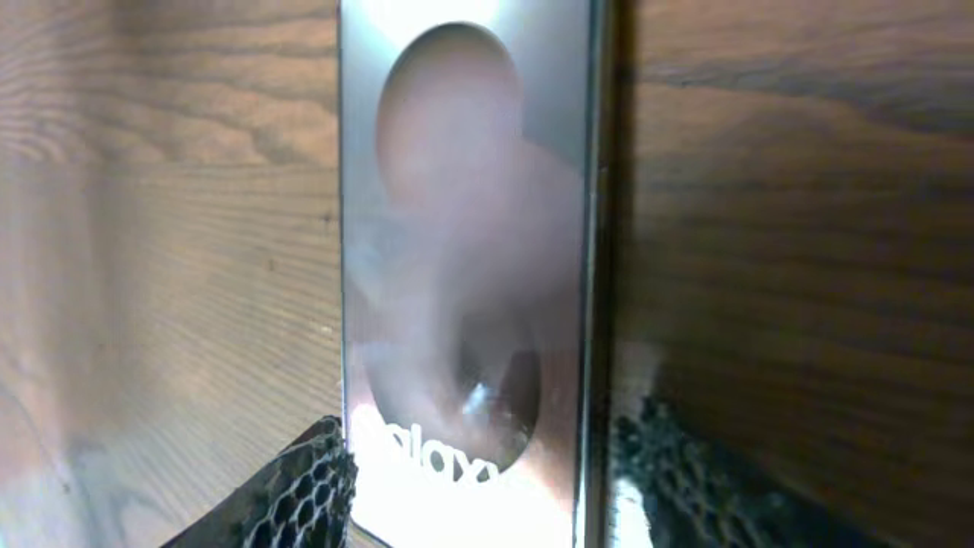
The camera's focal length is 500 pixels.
* **tool tip to the phone at (478, 75):** 0.075 m.
